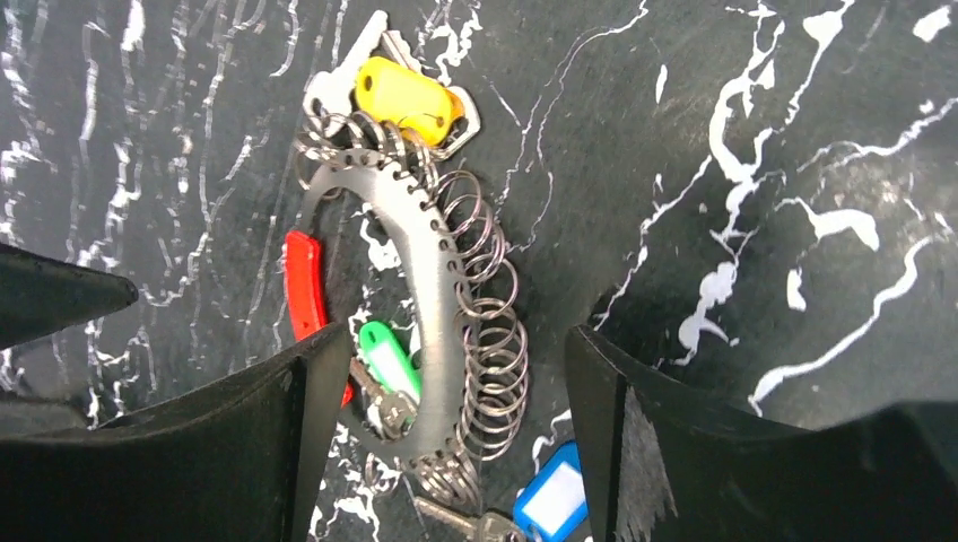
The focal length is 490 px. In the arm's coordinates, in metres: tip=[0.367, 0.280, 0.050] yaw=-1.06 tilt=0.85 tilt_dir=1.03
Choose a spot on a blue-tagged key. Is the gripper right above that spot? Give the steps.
Blue-tagged key: at (550, 510)
Spot straight below the gripper: (500, 312)
Gap right in the image: about 0.021 m
Gap up in the image: about -0.074 m
Image right, in the arm's axes = (cos(yaw), sin(yaw)) = (cos(-1.06), sin(-1.06)) = (0.489, -0.872)
Image up, in the arm's axes = (-sin(yaw), cos(yaw)) = (0.872, 0.489)
Move = gap right * image right + gap up * image up = 0.021 * (0.489, -0.872) + (-0.074) * (0.872, 0.489) = (-0.054, -0.054) m
New position = tip + move = (0.367, 0.280) + (-0.054, -0.054) = (0.313, 0.226) m
Length of the move = sqrt((-0.054)^2 + (-0.054)^2) = 0.076 m
Lined up (within 0.02 m)? 0.076 >= 0.02, so no
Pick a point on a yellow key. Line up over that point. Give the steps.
Yellow key: at (400, 96)
Spot straight below the gripper: (500, 312)
Gap right in the image: about -0.035 m
Gap up in the image: about 0.077 m
Image right, in the arm's axes = (cos(yaw), sin(yaw)) = (cos(-1.06), sin(-1.06)) = (0.489, -0.872)
Image up, in the arm's axes = (-sin(yaw), cos(yaw)) = (0.872, 0.489)
Move = gap right * image right + gap up * image up = -0.035 * (0.489, -0.872) + 0.077 * (0.872, 0.489) = (0.050, 0.068) m
New position = tip + move = (0.367, 0.280) + (0.050, 0.068) = (0.417, 0.348) m
Length of the move = sqrt(0.050^2 + 0.068^2) = 0.084 m
Already lined up (within 0.02 m)? 0.084 >= 0.02, so no
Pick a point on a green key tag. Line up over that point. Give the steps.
Green key tag: at (390, 366)
Spot straight below the gripper: (500, 312)
Gap right in the image: about -0.052 m
Gap up in the image: about -0.029 m
Image right, in the arm's axes = (cos(yaw), sin(yaw)) = (cos(-1.06), sin(-1.06)) = (0.489, -0.872)
Image up, in the arm's axes = (-sin(yaw), cos(yaw)) = (0.872, 0.489)
Move = gap right * image right + gap up * image up = -0.052 * (0.489, -0.872) + (-0.029) * (0.872, 0.489) = (-0.051, 0.031) m
New position = tip + move = (0.367, 0.280) + (-0.051, 0.031) = (0.316, 0.311) m
Length of the move = sqrt((-0.051)^2 + 0.031^2) = 0.060 m
Already lined up (within 0.02 m)? 0.060 >= 0.02, so no
